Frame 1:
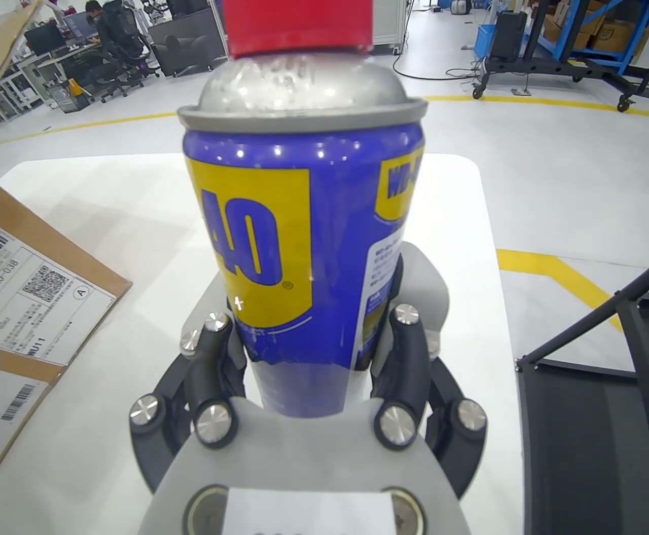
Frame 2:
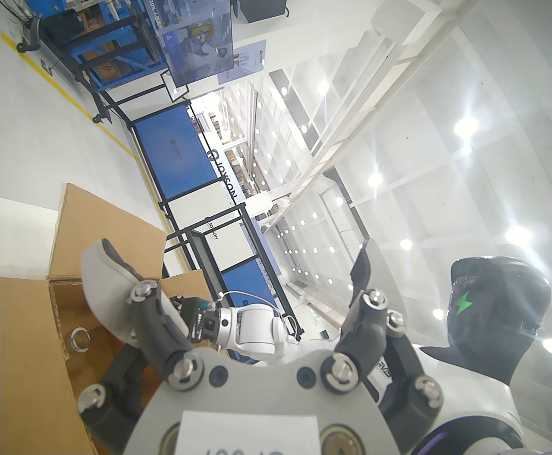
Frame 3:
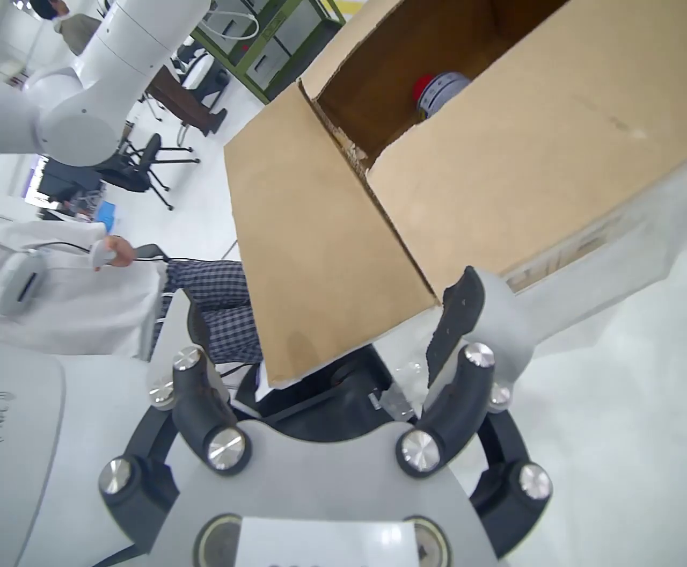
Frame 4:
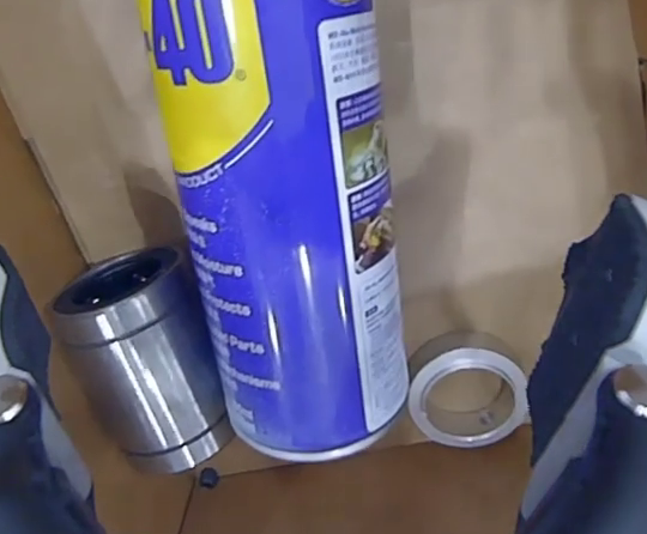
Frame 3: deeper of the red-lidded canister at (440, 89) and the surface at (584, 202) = red-lidded canister at (440, 89)
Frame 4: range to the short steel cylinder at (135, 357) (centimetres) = 19.3
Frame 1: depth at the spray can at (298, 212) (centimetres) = 5.4
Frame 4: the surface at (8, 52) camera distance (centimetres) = 19.6
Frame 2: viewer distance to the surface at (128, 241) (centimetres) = 36.7
